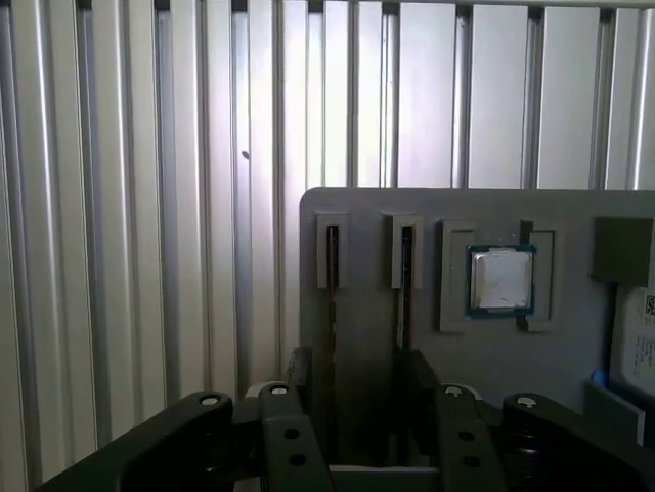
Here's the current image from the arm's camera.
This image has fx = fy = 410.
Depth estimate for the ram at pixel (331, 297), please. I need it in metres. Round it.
0.21 metres

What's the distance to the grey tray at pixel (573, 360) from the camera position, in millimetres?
225 millimetres

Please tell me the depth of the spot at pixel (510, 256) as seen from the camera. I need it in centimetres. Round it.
21 centimetres

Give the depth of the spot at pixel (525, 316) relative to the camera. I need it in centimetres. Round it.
21 centimetres

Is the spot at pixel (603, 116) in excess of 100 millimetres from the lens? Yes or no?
Yes

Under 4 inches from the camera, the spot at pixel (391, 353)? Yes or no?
No

